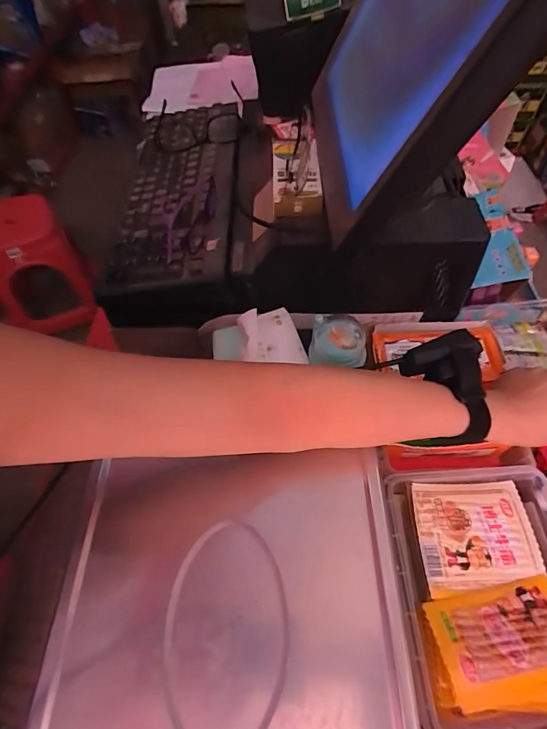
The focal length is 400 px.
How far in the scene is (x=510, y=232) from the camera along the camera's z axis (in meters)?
0.58

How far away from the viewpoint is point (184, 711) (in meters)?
0.27

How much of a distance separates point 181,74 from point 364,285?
81.8cm

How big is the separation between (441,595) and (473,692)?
6.4 centimetres

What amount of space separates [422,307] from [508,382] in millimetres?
138

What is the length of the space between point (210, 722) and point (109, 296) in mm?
402

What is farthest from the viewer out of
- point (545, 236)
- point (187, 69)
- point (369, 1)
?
point (545, 236)

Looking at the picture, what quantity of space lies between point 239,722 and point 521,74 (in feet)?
1.48

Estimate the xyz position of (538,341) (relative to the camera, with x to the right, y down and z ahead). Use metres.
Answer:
(0.398, -0.034, 0.602)

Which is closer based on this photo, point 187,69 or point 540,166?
point 187,69

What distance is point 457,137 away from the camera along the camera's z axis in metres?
0.28

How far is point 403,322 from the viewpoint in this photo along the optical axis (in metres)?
0.48

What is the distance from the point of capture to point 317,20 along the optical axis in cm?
45.3

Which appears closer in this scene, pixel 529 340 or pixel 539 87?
pixel 529 340

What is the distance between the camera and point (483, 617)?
0.32m

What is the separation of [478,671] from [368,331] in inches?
13.04

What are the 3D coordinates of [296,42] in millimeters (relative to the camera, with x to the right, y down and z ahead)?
(27, -380, 473)

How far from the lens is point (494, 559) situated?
0.35 meters

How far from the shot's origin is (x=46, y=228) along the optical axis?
4.541ft

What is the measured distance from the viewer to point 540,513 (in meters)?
0.39

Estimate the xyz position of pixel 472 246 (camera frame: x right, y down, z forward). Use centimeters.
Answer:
(20.4, -12.1, 41.1)

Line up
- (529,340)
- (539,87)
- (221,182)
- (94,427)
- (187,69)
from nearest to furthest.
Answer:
(94,427), (221,182), (529,340), (187,69), (539,87)

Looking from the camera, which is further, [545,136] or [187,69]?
[545,136]
